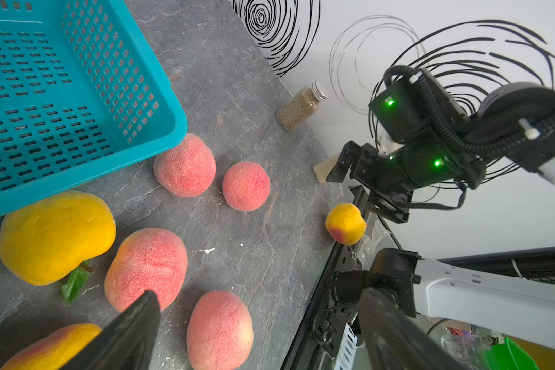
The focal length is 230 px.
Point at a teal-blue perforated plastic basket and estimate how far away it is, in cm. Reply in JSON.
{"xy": [57, 104], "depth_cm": 26.7}
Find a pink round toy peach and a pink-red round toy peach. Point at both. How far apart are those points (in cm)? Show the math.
Pink round toy peach: at (245, 183), depth ≈ 32.3 cm
Pink-red round toy peach: at (150, 262), depth ≈ 21.0 cm
Difference across the image ≈ 10.1 cm
Depth difference = 32.3 − 21.0 = 11.3 cm
Straight-line distance = √(difference across the image² + depth difference²) = √(10.1² + 11.3²) = 15.2 cm
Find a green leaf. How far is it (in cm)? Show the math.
Location: (71, 289)
Edge pixels: (64, 298), (88, 263)
Size in the image = √((88 − 64)² + (298 − 263)²) = 42 px
Real size ≈ 4.0 cm
Distance = focal length × real size ÷ size in the image = 230 × 4.0 ÷ 42 = 21.9 cm
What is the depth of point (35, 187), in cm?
15.3
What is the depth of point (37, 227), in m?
0.17
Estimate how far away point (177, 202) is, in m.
0.32
